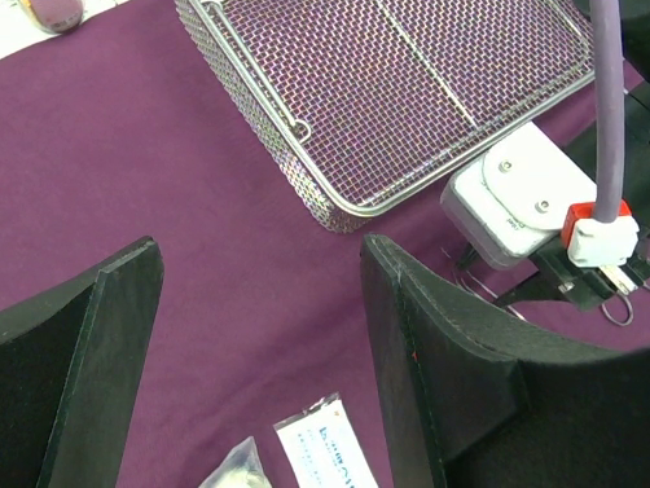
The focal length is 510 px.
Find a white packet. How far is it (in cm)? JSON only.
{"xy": [319, 439], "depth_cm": 32.6}
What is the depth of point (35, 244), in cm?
34.3
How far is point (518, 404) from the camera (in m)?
0.053
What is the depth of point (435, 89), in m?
0.428
